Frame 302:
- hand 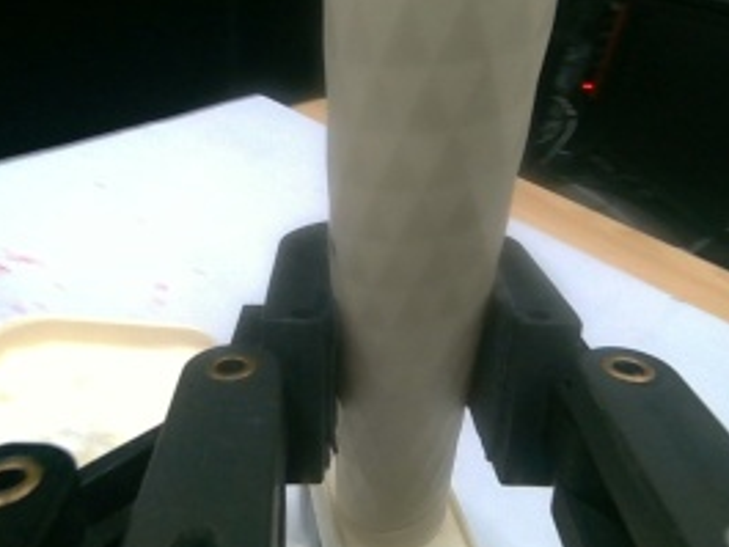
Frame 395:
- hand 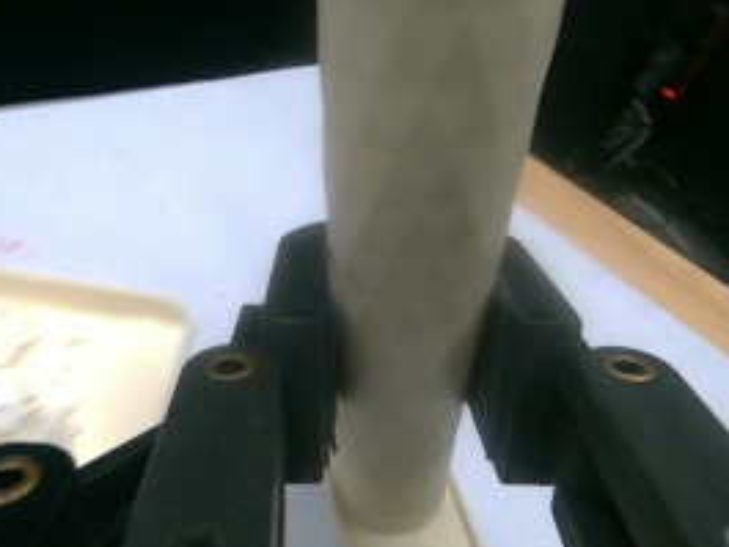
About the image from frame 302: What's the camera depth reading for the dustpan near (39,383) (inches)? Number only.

10.1

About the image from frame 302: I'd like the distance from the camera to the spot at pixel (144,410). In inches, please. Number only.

10.0

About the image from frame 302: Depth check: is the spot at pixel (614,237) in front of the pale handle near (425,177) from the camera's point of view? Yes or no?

No.

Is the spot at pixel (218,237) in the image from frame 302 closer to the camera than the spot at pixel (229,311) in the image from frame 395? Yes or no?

No.

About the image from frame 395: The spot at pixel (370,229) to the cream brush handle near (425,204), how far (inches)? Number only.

0.3

